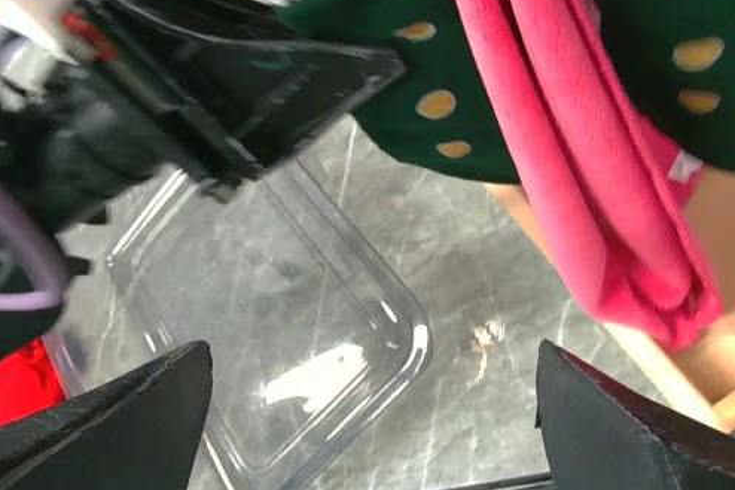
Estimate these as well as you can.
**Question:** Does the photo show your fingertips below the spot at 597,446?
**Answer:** no

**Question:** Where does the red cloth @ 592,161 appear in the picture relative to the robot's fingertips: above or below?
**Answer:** above

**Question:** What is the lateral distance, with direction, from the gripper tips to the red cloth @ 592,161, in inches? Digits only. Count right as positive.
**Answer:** 3.6

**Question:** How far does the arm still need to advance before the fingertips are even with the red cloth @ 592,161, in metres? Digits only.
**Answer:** 0.121

